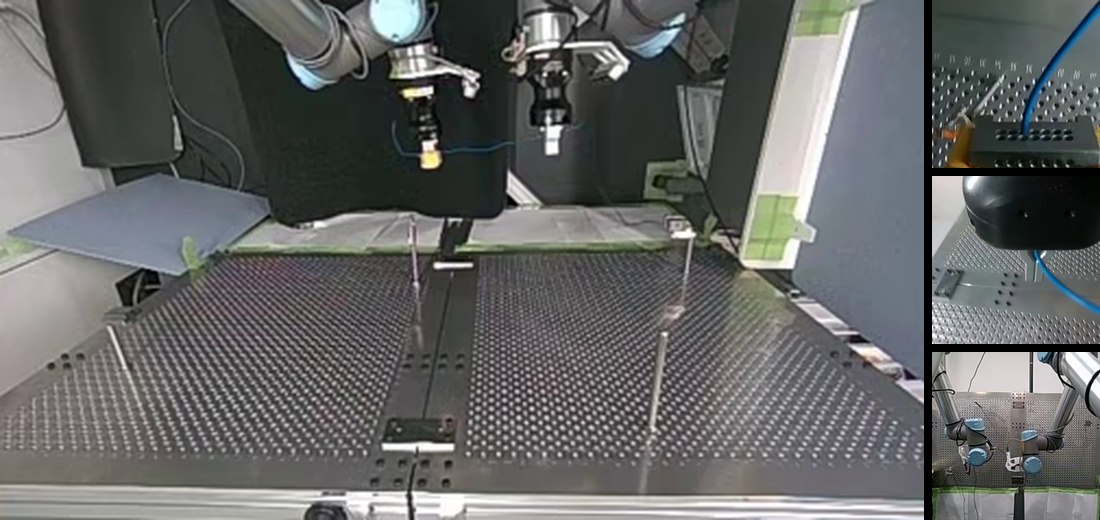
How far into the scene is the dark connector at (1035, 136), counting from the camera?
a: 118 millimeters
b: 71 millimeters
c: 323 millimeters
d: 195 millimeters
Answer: a
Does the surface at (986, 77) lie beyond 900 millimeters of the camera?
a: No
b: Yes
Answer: a
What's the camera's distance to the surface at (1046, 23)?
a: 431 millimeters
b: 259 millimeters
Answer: a
